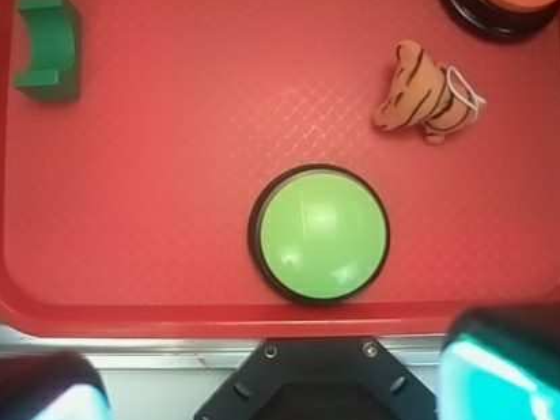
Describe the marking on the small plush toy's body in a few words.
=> dark stripes
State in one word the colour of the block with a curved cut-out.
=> green
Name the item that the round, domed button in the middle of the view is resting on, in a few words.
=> a red tray
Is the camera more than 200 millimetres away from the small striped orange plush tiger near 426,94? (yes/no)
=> Yes.
